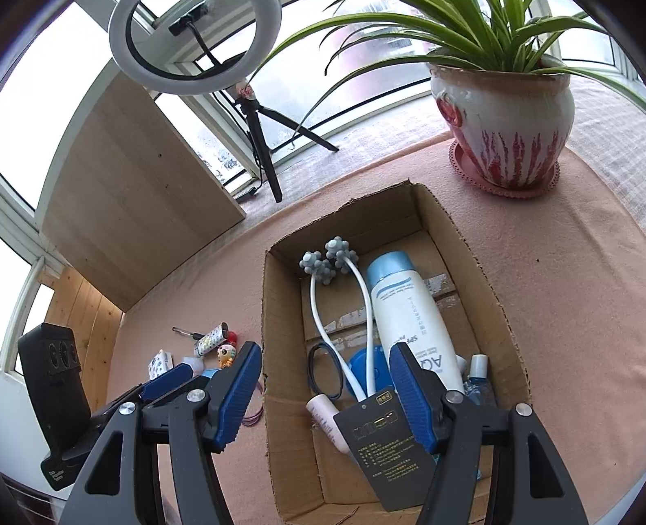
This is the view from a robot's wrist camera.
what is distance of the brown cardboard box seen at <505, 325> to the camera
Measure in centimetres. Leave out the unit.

11.4

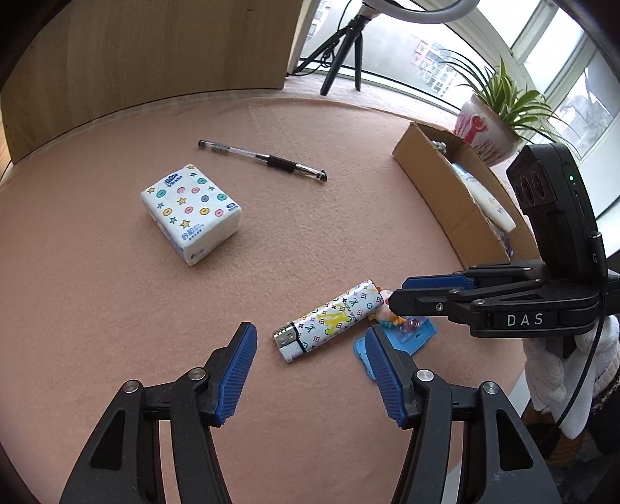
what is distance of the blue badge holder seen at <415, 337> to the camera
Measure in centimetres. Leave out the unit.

18.3

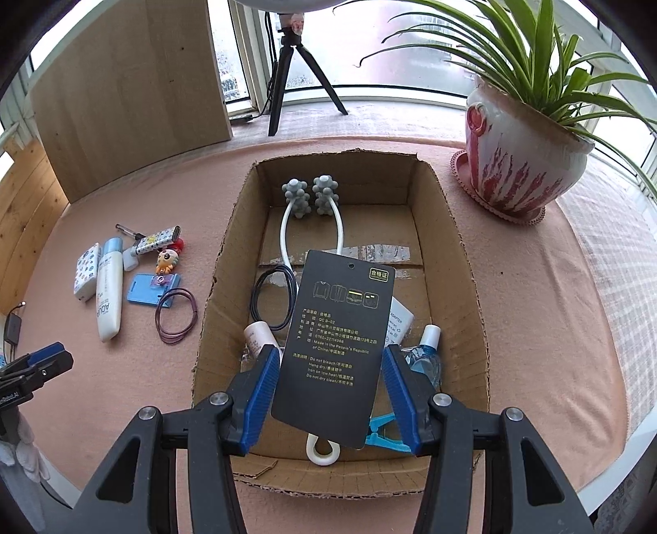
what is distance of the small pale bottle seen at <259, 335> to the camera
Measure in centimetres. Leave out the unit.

17.7

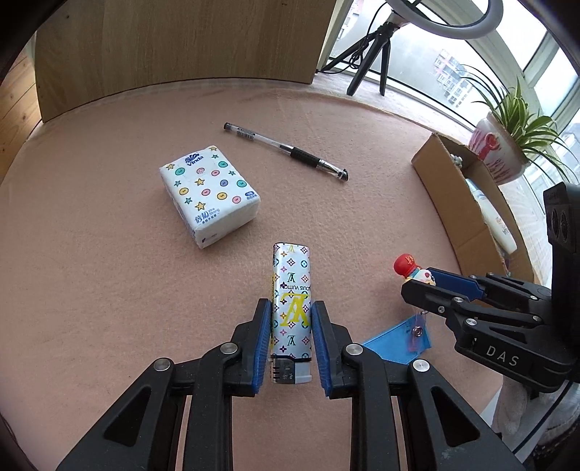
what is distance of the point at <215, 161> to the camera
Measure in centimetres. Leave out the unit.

15.8

